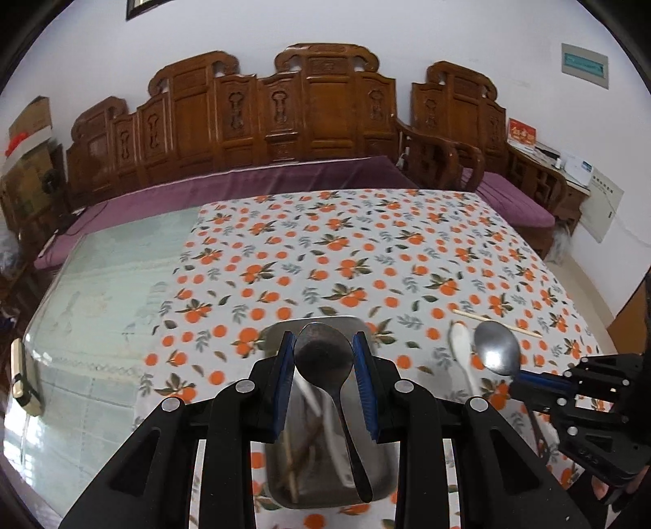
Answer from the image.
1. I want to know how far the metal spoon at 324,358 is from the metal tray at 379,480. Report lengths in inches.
8.3
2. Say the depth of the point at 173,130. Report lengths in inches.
38.3
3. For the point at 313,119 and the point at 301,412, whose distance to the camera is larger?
point at 313,119
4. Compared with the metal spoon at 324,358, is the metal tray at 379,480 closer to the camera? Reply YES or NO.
NO.
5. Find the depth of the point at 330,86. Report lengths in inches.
38.7
